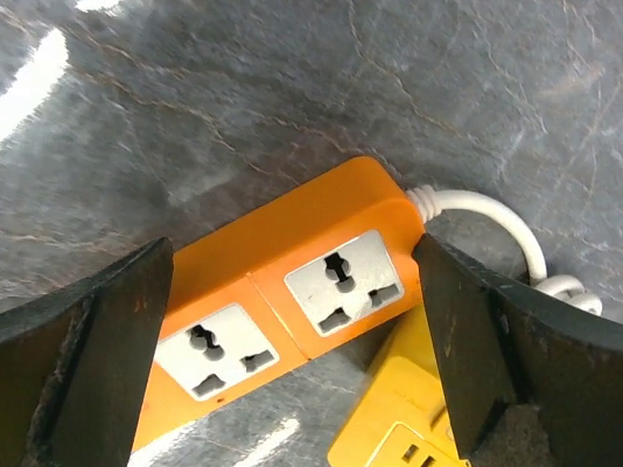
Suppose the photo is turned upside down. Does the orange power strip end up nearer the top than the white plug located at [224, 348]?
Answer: No
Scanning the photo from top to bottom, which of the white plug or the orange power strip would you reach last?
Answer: The white plug
